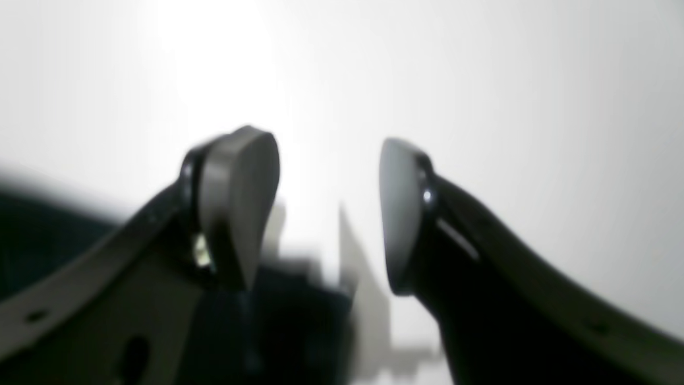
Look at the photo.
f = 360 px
**Question:** What's the 3D distance the spot at 598,178 to the spot at 284,76 in mm? Use a full sentence.
**Answer:** distance from the spot at 598,178 to the spot at 284,76 is roughly 224 mm

**Question:** Find the real distance, not the image one, between the spot at 561,120 and the spot at 437,78. (Unit: mm) Use a full sentence.
**Answer:** A string stretched from the spot at 561,120 to the spot at 437,78 would measure 93 mm.

**Question:** what depth is the spot at 561,120 at
(Unit: mm) Use a full sentence.
**Answer:** The spot at 561,120 lies at roughly 260 mm from the camera.

**Question:** For this image, determine the depth of the spot at 99,153. (Unit: mm) Use a full sentence.
**Answer:** The estimated depth of the spot at 99,153 from the camera is 188 mm.

**Question:** Tell me how far into the scene the spot at 598,178 sits, measured from the camera. (Unit: mm) Use a full sentence.
**Answer:** Looking through the camera, the spot at 598,178 is about 261 mm away.

**Question:** Say the depth of the spot at 437,78. (Unit: mm) Use a full sentence.
**Answer:** The spot at 437,78 lies at roughly 243 mm from the camera.

**Question:** How distant is the spot at 99,153 from the spot at 651,143 in mm? Use a full sentence.
**Answer:** A straight line from the spot at 651,143 to the spot at 99,153 would be 367 mm long.

